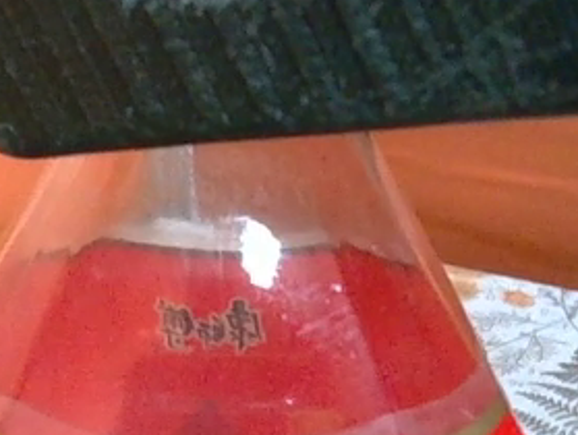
What distance separates pixel (x=452, y=237) from the camera?
(A) 31 cm
(B) 15 cm
(C) 64 cm
C

Estimate the camera's range to pixel (x=193, y=386).
(A) 11 cm
(B) 6 cm
B

Could you estimate how far pixel (x=5, y=404) is from the camera?
(A) 4 cm
(B) 10 cm
(C) 17 cm
(D) 6 cm
D

What's the depth of pixel (x=206, y=311) in this frame?
(A) 6 cm
(B) 25 cm
(C) 3 cm
(D) 13 cm
A

is pixel (x=421, y=143) more distant from the lens than pixel (x=75, y=295)
(A) Yes
(B) No
A

Please report the distance between the lens and pixel (x=376, y=276).
(A) 19 cm
(B) 12 cm
(C) 32 cm
(D) 7 cm
D

How far is pixel (x=5, y=404) located from pixel (x=206, y=311)? Round it.
2 cm

